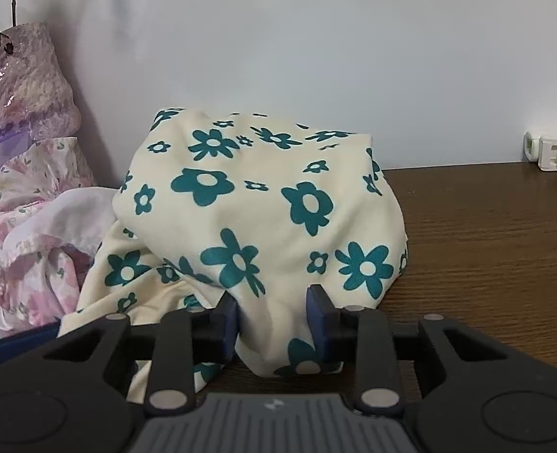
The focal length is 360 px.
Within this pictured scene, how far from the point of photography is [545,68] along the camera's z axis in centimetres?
24.0

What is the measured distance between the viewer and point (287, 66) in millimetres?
314

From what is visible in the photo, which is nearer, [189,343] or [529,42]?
[189,343]

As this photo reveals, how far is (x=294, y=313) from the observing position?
14.3 centimetres

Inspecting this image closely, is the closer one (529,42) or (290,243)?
(290,243)

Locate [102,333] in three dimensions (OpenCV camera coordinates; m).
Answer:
(-0.044, 0.027, 0.081)

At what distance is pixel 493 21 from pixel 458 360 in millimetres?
302

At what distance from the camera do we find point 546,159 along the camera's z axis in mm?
255

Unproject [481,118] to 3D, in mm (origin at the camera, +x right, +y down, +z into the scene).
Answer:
(189, -97, 288)

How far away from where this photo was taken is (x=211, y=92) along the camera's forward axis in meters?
0.349

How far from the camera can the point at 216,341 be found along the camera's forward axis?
0.089 meters

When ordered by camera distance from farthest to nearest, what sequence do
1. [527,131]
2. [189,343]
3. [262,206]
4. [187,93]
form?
[187,93] > [527,131] > [262,206] > [189,343]

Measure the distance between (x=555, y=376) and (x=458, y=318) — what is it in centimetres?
12.9

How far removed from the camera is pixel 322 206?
175 millimetres

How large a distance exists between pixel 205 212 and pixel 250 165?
3.8 cm

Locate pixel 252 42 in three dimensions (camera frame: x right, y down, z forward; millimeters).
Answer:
(-24, -172, 308)

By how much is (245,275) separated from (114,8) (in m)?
0.352

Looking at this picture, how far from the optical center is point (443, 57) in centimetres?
26.9

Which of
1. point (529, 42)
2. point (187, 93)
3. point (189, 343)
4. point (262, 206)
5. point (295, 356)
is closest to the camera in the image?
point (189, 343)

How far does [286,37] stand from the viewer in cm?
29.8

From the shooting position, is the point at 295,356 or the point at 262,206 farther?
the point at 262,206

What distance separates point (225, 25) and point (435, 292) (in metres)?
0.291

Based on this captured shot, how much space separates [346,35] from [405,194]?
0.484 feet
